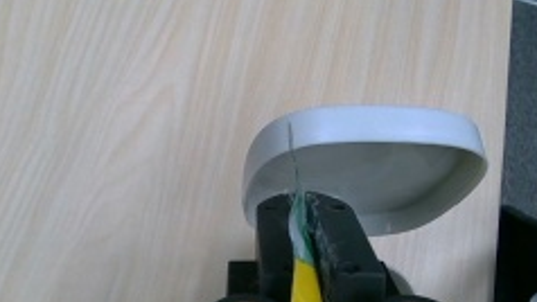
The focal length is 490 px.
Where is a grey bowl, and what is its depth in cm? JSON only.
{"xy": [364, 163], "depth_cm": 16.0}
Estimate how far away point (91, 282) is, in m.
0.286
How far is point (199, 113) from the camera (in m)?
0.330
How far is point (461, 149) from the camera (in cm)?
14.7
